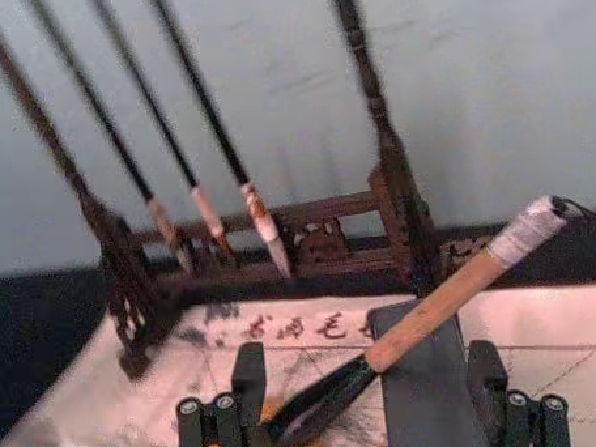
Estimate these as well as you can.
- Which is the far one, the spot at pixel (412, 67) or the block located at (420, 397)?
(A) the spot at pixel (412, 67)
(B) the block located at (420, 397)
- (A)
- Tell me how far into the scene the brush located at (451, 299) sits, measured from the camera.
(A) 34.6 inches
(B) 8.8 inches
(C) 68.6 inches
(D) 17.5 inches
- (B)
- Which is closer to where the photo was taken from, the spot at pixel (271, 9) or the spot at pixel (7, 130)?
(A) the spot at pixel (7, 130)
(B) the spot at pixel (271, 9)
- (B)
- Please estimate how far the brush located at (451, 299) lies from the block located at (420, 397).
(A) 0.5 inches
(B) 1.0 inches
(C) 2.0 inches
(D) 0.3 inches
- (C)
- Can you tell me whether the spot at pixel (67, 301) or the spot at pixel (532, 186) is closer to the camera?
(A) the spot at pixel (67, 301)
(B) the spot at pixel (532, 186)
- (B)
